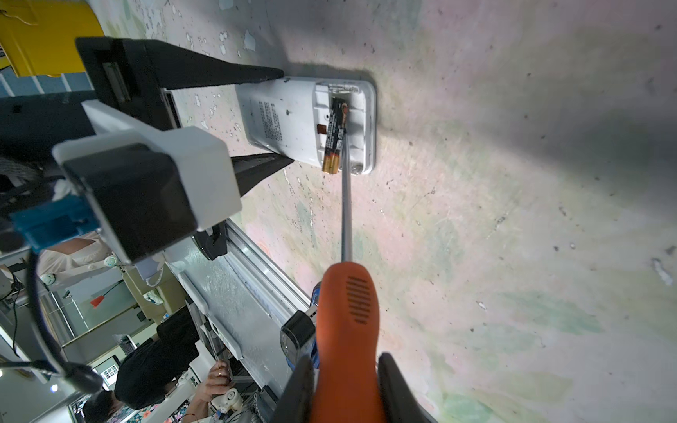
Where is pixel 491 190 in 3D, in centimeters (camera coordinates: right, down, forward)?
(7.8, -1.0, 13.4)

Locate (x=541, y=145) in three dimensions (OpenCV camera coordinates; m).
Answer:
(0.088, -0.027, 0.113)

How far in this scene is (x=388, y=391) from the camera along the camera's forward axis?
7.3 cm

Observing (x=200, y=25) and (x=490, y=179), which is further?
(x=200, y=25)

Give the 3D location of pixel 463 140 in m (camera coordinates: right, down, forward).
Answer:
(0.063, -0.033, 0.134)

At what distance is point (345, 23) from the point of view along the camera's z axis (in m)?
0.15

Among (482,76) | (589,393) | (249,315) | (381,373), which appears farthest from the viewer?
(249,315)

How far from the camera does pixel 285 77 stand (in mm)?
183

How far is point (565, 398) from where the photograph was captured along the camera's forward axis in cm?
15.1

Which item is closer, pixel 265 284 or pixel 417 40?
pixel 417 40

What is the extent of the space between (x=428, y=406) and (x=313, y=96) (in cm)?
27.1

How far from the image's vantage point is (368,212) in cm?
19.7

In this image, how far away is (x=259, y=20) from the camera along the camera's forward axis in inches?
7.62

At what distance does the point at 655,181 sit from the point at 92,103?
24.2cm

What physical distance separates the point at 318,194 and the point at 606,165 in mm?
174

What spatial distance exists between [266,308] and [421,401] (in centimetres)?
26.6

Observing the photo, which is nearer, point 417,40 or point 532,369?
point 417,40

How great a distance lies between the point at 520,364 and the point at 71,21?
659mm

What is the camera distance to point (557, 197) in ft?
0.38

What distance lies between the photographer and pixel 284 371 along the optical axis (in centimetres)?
50.3

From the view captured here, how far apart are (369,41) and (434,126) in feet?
0.19

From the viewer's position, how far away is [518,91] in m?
0.11

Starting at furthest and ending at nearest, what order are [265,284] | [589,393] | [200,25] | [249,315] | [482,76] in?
1. [249,315]
2. [265,284]
3. [200,25]
4. [589,393]
5. [482,76]
